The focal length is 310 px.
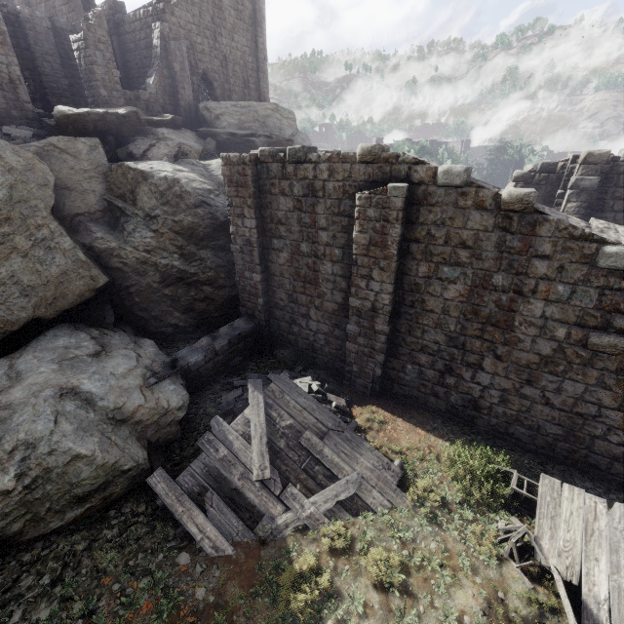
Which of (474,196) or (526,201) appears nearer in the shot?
(526,201)

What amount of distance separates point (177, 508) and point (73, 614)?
6.57 feet

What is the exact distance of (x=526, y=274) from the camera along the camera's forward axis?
7.30 meters

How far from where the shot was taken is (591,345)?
7090 mm

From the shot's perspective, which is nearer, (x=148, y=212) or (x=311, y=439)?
(x=311, y=439)

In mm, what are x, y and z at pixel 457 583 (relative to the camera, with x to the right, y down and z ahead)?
(2747, 5116, 5879)

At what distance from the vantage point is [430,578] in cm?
593

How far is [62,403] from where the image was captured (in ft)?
24.1

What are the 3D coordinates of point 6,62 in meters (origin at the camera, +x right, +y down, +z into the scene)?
(-12.87, -10.49, 13.13)

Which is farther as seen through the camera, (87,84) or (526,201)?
(87,84)

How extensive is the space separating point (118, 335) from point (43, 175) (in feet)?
20.2

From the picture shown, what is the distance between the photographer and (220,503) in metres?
6.72

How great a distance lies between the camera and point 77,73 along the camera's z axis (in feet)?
64.5

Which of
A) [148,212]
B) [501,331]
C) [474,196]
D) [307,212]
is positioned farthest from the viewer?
[148,212]

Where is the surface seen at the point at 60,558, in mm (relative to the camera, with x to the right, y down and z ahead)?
(-4772, 4679, 5930)

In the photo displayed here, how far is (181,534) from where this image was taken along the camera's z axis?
6.35 m

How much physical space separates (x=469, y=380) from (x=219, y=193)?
12.1 meters

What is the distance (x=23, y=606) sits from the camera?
525cm

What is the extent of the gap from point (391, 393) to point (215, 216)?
9.50m

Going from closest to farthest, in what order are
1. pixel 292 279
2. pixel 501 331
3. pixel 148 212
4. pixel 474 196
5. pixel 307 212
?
pixel 474 196
pixel 501 331
pixel 307 212
pixel 292 279
pixel 148 212

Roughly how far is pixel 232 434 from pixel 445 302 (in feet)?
21.5

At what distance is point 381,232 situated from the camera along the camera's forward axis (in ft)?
27.4

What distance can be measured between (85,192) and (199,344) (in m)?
7.70
